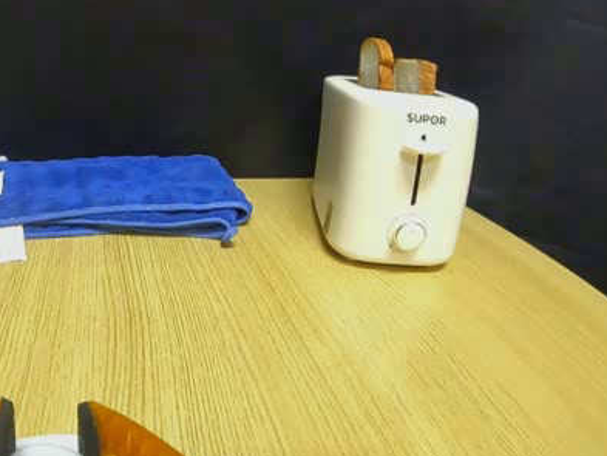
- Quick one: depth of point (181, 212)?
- Approximately 51.8 centimeters
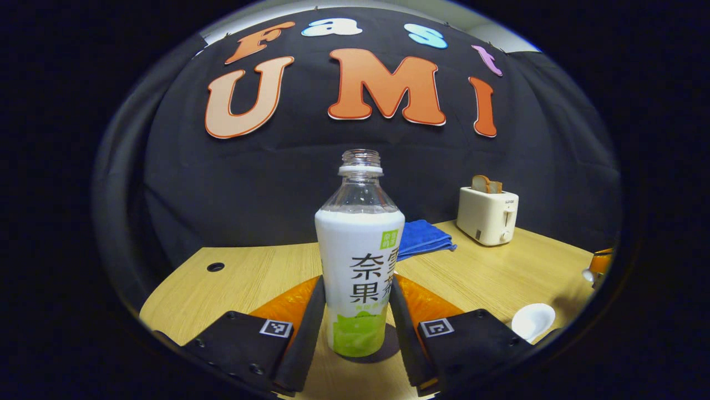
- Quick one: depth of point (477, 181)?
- Approximately 47.4 centimeters
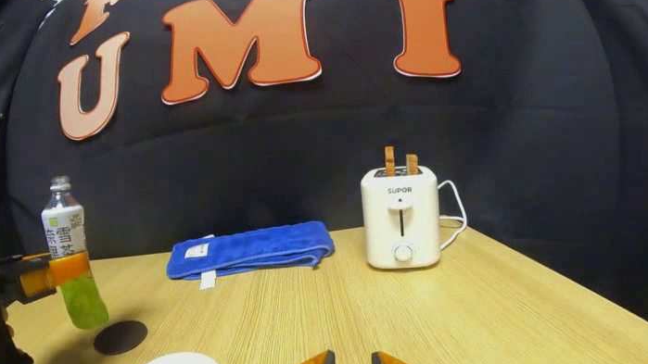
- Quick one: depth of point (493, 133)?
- Approximately 67.3 centimeters
